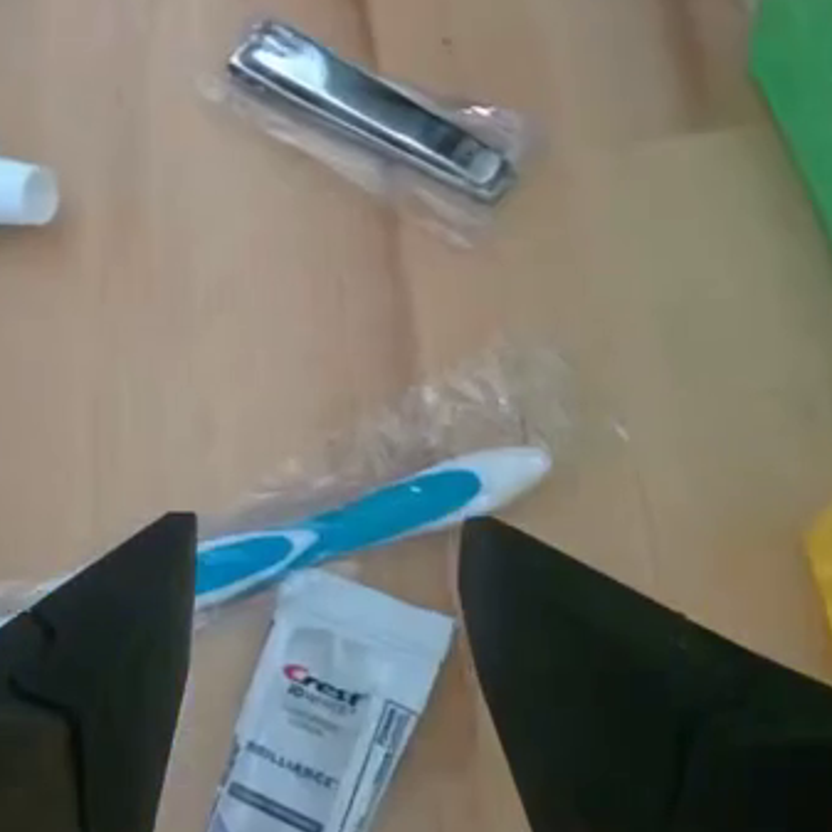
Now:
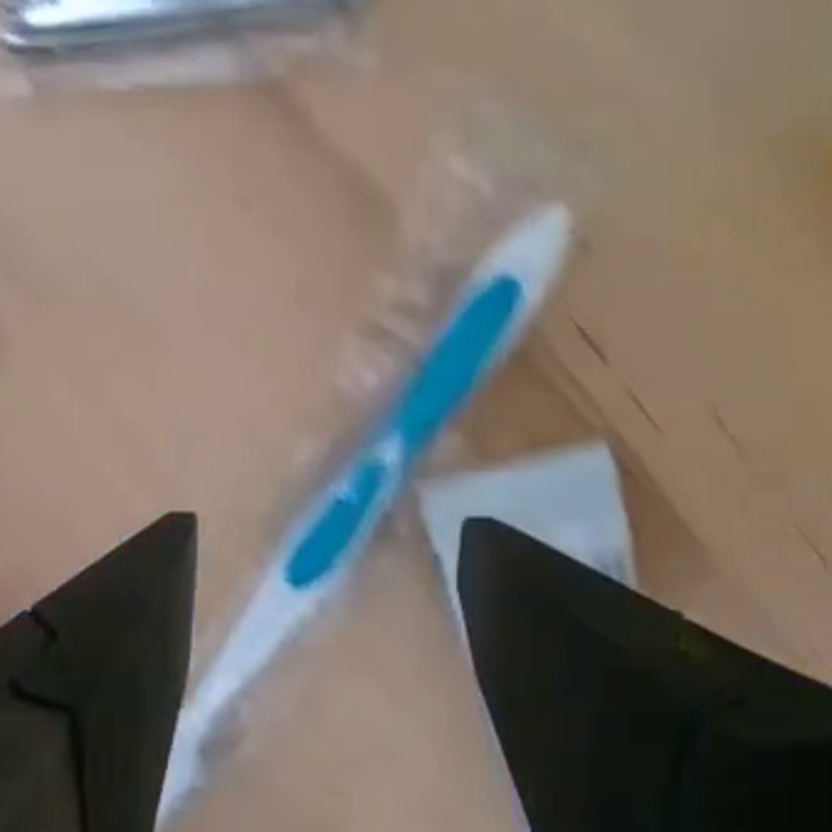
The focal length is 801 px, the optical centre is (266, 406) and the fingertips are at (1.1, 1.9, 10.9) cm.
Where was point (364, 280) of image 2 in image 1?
[365, 402]
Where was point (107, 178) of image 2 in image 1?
[230, 194]
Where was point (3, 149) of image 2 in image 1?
[173, 125]
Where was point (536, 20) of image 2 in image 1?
[606, 307]
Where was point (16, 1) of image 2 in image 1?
[257, 42]
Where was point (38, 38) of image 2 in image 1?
[254, 72]
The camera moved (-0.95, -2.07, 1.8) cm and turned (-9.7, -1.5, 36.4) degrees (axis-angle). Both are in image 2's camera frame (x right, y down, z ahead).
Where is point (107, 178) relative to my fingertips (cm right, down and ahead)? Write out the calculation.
Match in image 1: (230, 194)
Lens distortion: small
With the camera's turn undone = (230, 194) rotated by (9.7, 1.5, -36.4) degrees = (80, 112)
Parallax in y = 112 - 178 = -66 px
Pixels from centre = 112 - 406 = -294 px
Depth = (focal length · move down - pixels from centre · move ahead) / parallax = (801 · (-2.07) - (-294) · 1.8) / (-66) = (-1658.07 - (-529.2)) / (-66) = -1128.87 / (-66) = 17.1 cm
Right of the camera = (x - centre x) · depth / focal length = (107 - 266) · 17.1 / 801 = -3.4 cm
Down from the camera = (y - centre y) · depth / focal length = (178 - 406) · 17.1 / 801 = -4.9 cm
Offset = (right, down, depth) - fingertips = (-3.4, -4.9, 17.1) - (1.1, 1.9, 10.9) = (-4.5, -6.8, 6.2) cm
Between the fingers? no
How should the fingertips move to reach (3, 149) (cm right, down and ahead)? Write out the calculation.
Match in image 1: (173, 125)
Lens distortion: small
With the camera's turn undone = (173, 125) rotated by (9.7, 1.5, -36.4) degrees = (-14, 87)
Parallax in y = 87 - 149 = -62 px
Pixels from centre = 87 - 406 = -319 px
Depth = (focal length · move down - pixels from centre · move ahead) / parallax = (801 · (-2.07) - (-319) · 1.8) / (-62) = (-1658.07 - (-574.2)) / (-62) = -1083.87 / (-62) = 17.5 cm
Right of the camera = (x - centre x) · depth / focal length = (3 - 266) · 17.5 / 801 = -5.7 cm
Down from the camera = (y - centre y) · depth / focal length = (149 - 406) · 17.5 / 801 = -5.6 cm
Offset = (right, down, depth) - fingertips = (-5.7, -5.6, 17.5) - (1.1, 1.9, 10.9) = (-6.8, -7.5, 6.6) cm
Between the fingers? no
